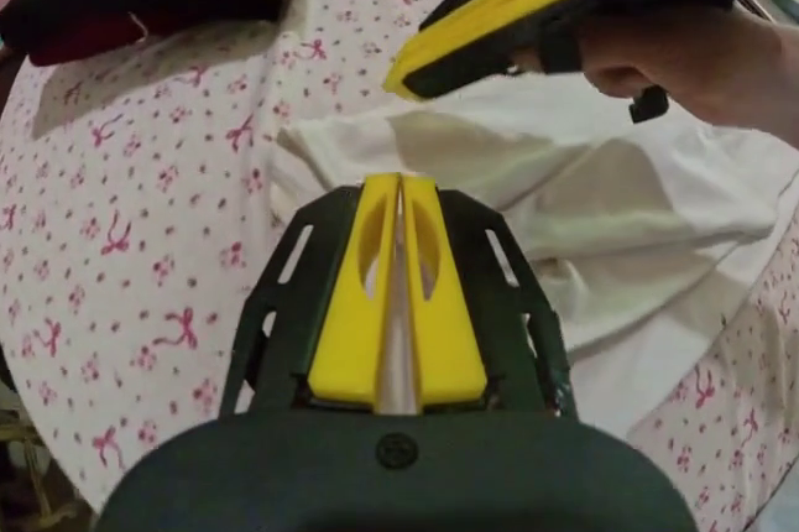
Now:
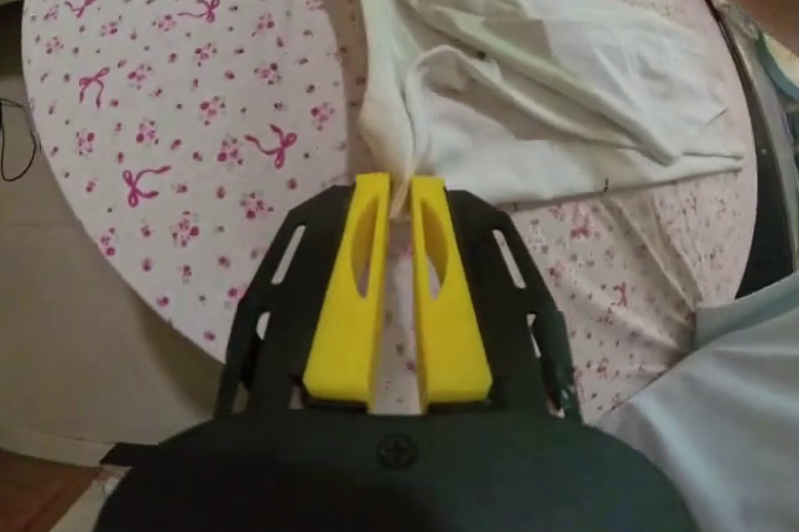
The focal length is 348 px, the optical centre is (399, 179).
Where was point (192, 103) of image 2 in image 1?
hidden
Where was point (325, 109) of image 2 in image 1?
hidden
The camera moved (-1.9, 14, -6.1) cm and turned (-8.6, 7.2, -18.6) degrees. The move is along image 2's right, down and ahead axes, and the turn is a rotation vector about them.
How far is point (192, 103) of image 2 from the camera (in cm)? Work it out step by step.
In image 1: hidden, so can't triangulate
Estimated depth ≈ 19.9 cm
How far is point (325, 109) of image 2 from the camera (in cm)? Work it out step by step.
In image 1: hidden, so can't triangulate
Estimated depth ≈ 22.7 cm
